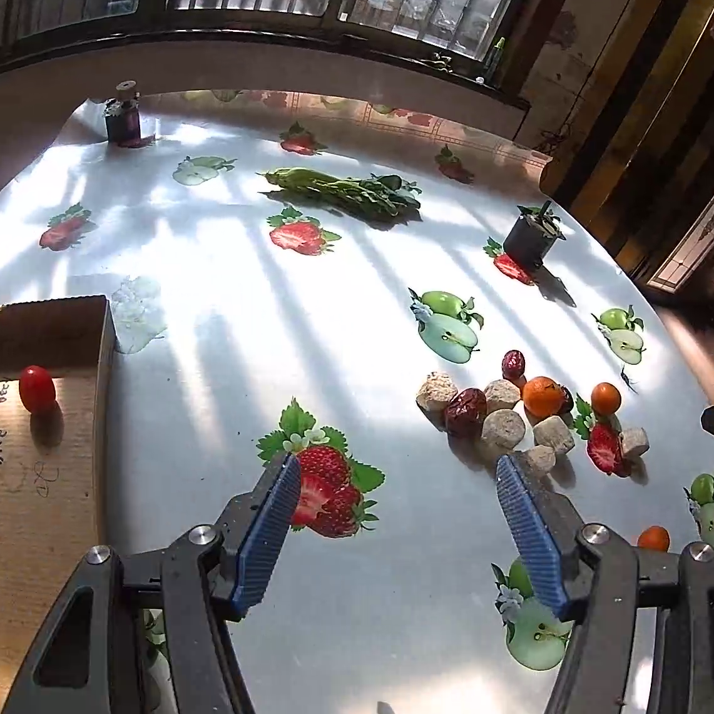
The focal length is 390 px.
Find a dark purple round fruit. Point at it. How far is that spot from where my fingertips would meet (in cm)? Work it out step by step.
Where the fingertips would meet: at (398, 456), depth ≈ 13.1 cm
Dark purple round fruit: at (465, 413), depth ≈ 26.0 cm
Ahead = object depth - fingertip depth = 26.0 - 13.1 = 12.9 cm
Right of the fingertips ≈ 4.5 cm
Down from the fingertips ≈ 0.5 cm
Total distance = √(ahead² + right² + down²) = √(12.9² + 4.5² + 0.5²) = 13.7 cm
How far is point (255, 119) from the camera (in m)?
0.500
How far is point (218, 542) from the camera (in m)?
0.071
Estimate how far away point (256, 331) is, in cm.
27.5
